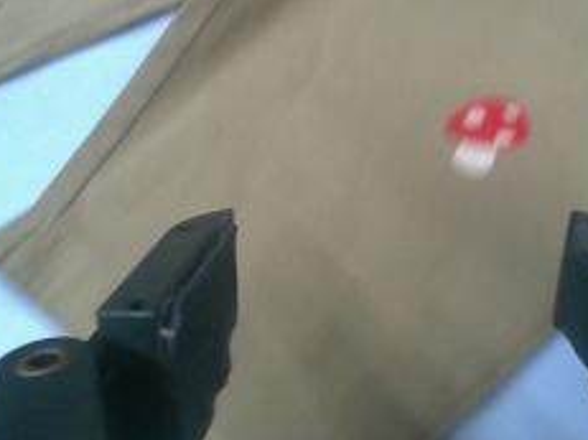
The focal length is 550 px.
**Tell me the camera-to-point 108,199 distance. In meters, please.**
approx. 0.194m

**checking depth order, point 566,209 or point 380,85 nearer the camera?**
point 566,209

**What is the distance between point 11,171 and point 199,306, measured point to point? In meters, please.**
approx. 0.162m

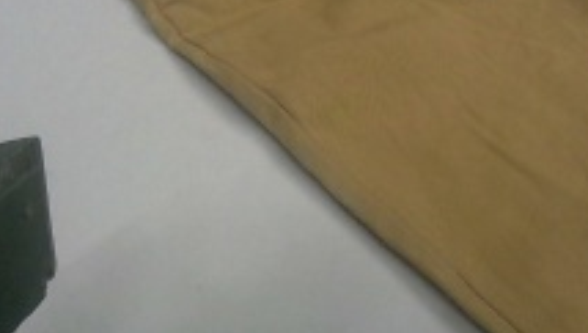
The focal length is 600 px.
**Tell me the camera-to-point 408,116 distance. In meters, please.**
approx. 0.181m

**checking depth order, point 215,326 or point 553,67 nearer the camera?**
point 215,326

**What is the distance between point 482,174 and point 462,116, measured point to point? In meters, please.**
approx. 0.022m

